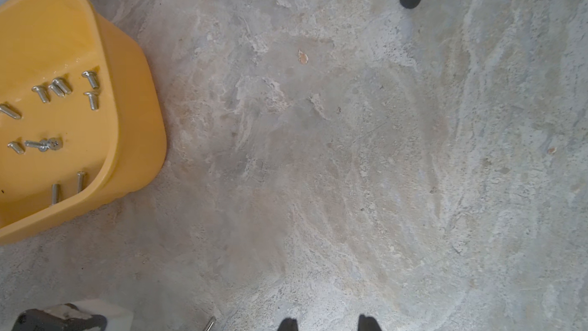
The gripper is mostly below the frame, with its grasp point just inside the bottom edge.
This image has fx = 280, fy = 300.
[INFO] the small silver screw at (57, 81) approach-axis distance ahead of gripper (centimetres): 22.6
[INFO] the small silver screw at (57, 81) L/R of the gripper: left
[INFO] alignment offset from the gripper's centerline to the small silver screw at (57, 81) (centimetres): 27.6 to the left, then 3.6 up
